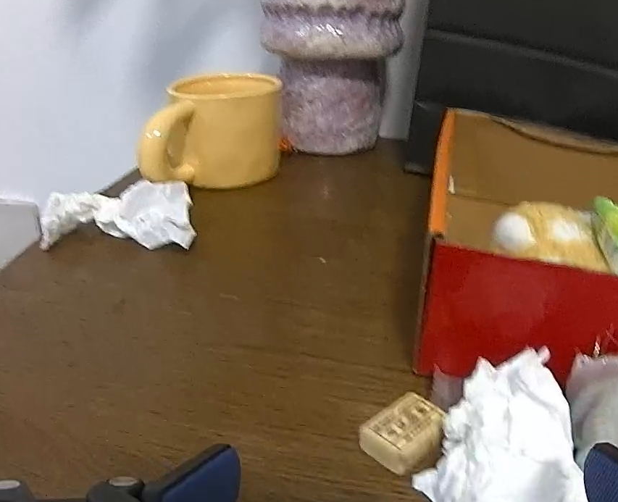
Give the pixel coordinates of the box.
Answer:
[524,300]

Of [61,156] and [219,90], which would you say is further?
[61,156]

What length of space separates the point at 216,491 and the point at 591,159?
379 mm

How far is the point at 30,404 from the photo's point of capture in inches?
8.86

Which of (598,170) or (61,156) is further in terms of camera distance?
(61,156)

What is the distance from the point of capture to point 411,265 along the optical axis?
33.3 centimetres

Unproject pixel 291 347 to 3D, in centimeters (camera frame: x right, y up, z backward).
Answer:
(-0.9, -4.7, -26.2)

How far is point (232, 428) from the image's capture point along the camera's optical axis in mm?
216

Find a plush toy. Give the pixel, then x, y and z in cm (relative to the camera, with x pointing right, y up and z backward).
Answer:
(543, 231), at (11.7, 1.2, -25.5)

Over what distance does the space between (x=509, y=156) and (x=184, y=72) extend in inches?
16.44

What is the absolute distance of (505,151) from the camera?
0.398 meters

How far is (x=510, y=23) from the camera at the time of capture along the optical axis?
1.323ft

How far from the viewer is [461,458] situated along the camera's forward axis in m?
0.173

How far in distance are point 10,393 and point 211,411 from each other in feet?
0.348

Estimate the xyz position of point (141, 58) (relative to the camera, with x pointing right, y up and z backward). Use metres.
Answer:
(-0.221, 0.247, -0.643)

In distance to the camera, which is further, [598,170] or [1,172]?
[1,172]

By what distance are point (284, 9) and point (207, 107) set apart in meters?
0.122

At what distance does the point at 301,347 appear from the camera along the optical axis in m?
0.262

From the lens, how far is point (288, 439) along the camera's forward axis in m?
0.211
